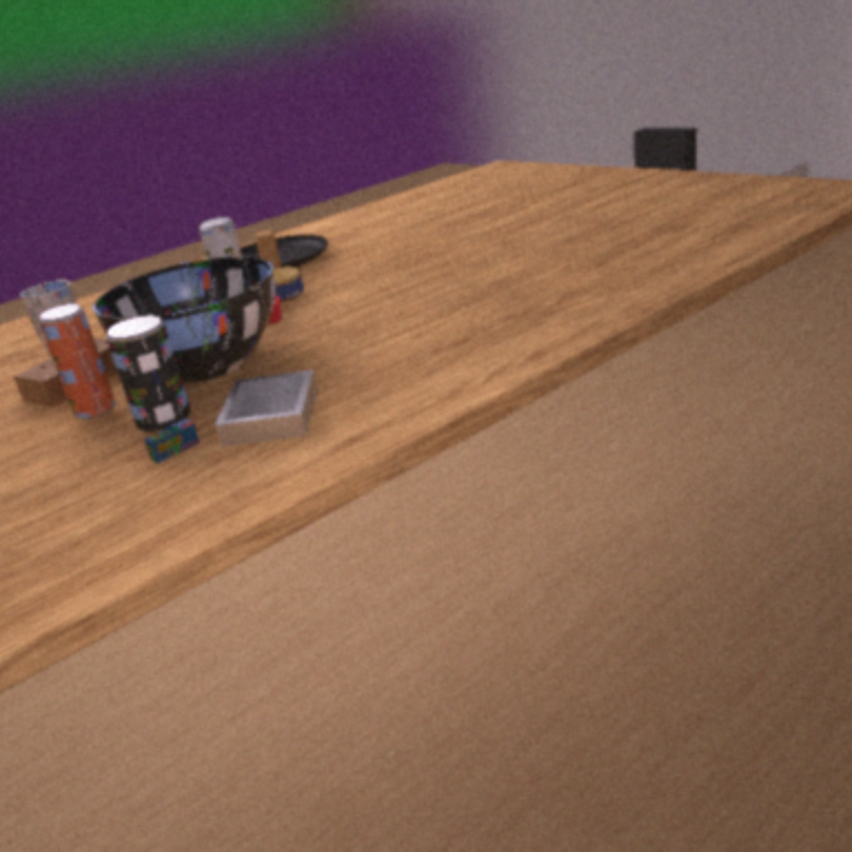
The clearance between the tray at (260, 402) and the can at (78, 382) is 171 millimetres.
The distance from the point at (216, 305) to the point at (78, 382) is 194 millimetres.
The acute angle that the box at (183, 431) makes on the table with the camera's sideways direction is 46°.
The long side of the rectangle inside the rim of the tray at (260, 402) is 99 millimetres.
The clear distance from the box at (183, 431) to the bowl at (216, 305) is 122 millimetres.
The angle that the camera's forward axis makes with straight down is 62°.
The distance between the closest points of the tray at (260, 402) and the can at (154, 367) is 55 millimetres.
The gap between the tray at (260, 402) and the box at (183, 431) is 27 millimetres.
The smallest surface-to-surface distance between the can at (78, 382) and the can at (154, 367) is 62 millimetres.
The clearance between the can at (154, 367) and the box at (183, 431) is 42 millimetres.
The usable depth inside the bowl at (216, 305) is 112 millimetres.
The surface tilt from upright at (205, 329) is 14°.
